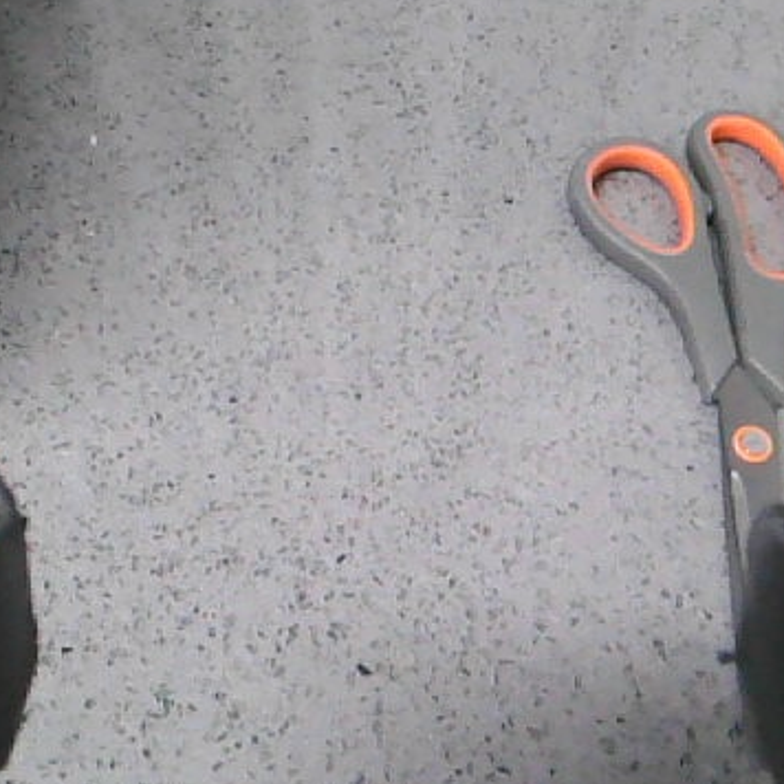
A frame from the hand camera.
Is the scissors seen at (736, 305) within 0.048 meters of the gripper's line of approach? True or false? -> False
How far does the hand have to reach forward to get level with the scissors seen at (736, 305)? -> 0.194 meters more.
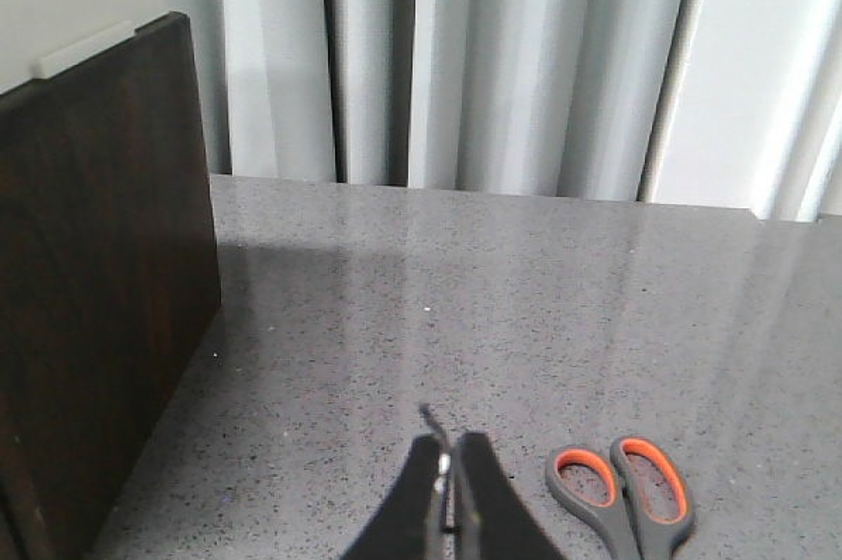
How far does the hand have to reach forward to get level with the scissors? -> 0.187 meters more.
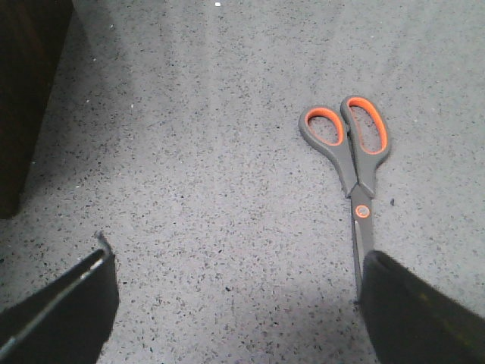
How far does the hand have to reach forward to get level with the scissors seen at (356, 163)? -> 0.198 meters more.
